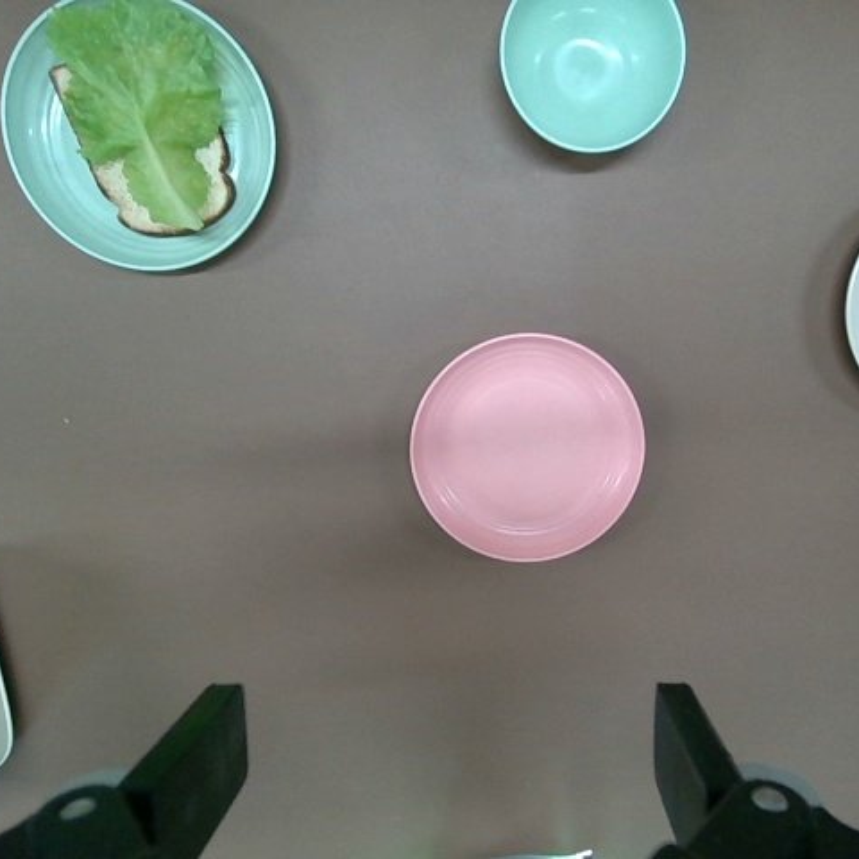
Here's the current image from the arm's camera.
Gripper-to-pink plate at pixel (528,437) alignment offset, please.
In the plane normal to the approach direction, the tool must move to align with the pink plate by 3.8 cm to the right and 2.3 cm up.
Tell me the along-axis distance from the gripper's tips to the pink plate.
The approach-axis offset between the TCP and the pink plate is 44.3 cm.
